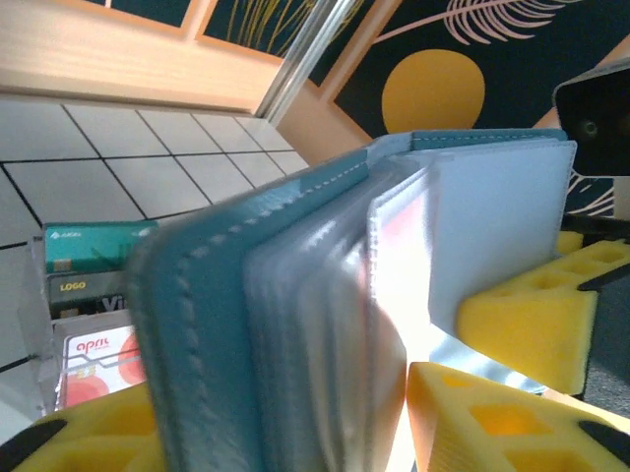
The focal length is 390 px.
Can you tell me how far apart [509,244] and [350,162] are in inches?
2.85

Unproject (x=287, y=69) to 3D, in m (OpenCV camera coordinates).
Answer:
(-0.050, -0.337, 0.774)

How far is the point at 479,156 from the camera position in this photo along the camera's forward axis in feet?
0.372

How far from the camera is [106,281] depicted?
285 mm

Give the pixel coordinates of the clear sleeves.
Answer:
(315, 295)

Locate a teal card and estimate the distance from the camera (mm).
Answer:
(94, 241), 291 mm

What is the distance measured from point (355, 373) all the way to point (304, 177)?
1.59 inches

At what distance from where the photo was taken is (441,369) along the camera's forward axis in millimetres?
84

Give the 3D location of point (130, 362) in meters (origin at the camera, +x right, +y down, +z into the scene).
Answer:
(-0.132, 0.090, 0.280)

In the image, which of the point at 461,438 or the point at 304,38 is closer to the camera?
the point at 461,438

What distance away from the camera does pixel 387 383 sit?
90 millimetres

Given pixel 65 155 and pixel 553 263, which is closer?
pixel 553 263

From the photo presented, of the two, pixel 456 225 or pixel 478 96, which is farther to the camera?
pixel 478 96

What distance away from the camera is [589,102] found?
6.22 inches

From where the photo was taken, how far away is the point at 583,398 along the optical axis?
0.388 ft

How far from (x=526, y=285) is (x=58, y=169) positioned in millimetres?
441

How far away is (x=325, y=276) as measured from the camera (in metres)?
0.066

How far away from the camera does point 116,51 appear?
513 mm

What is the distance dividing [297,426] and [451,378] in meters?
0.034
